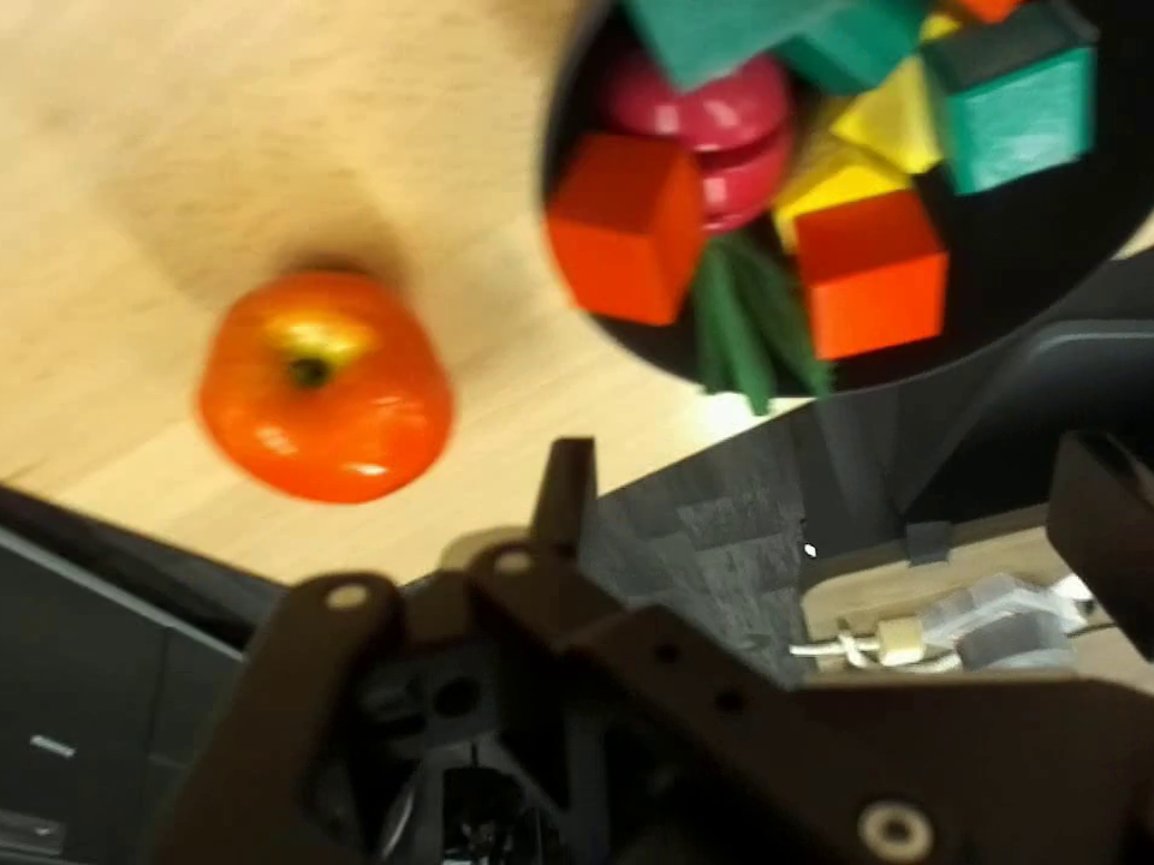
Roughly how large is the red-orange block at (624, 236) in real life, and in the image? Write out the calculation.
True size: about 4.5 cm
Opposite edges: (615, 318), (635, 139)
Size in the image = sqrt((635 - 615)^2 + (318 - 139)^2) = 180 px
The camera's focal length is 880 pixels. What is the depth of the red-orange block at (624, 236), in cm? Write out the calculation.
Depth = focal length * true size / size in the image = 880 * 4.5 / 180 = 22.0 cm
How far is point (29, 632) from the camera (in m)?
1.675
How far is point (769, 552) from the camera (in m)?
1.941
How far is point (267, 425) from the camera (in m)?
0.268
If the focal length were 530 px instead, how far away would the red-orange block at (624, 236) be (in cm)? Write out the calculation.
Depth = focal length * true size / size in the image = 530 * 4.5 / 180 = 13.2 cm
